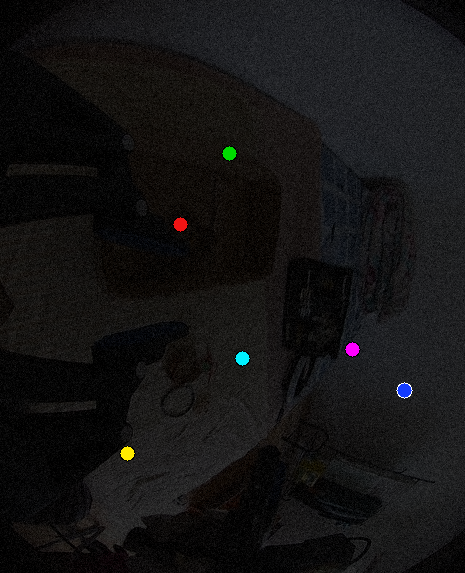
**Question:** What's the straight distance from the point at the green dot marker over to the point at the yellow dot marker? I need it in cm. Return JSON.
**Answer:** {"value_cm": 50.8}

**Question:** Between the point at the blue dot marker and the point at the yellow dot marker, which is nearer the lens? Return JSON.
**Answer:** {"value": "point at the yellow dot marker"}

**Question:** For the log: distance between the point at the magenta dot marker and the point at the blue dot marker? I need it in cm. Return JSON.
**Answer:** {"value_cm": 66.2}

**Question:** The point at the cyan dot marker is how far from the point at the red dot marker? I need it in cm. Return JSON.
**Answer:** {"value_cm": 30.0}

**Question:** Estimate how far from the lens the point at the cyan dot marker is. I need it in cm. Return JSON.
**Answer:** {"value_cm": 44.9}

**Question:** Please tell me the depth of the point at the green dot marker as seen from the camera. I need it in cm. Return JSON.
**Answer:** {"value_cm": 24.9}

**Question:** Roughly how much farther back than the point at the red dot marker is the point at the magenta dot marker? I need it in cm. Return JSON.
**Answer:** {"value_cm": 139.7}

